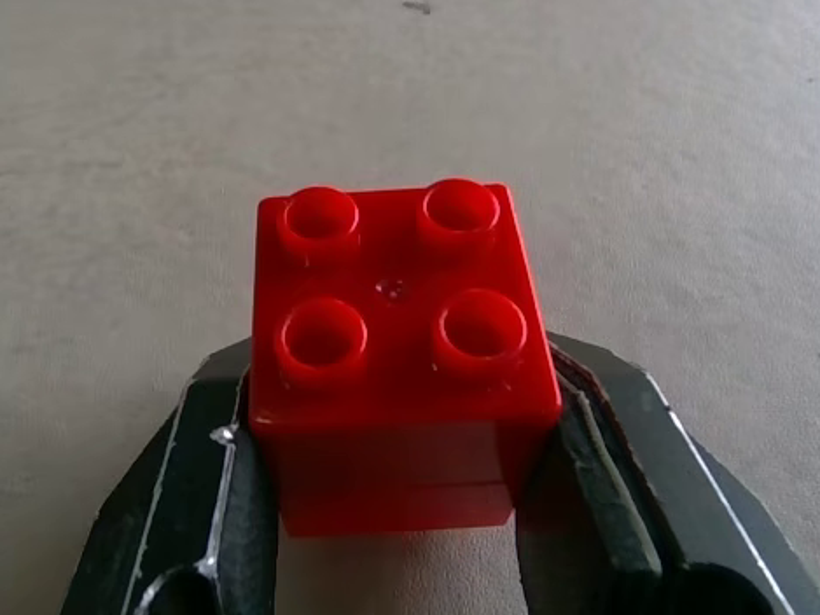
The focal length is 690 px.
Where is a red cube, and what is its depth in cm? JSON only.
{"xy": [399, 359], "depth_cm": 7.2}
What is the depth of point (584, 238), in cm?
13.0
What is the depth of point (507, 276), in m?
0.077
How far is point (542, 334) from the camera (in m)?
0.073
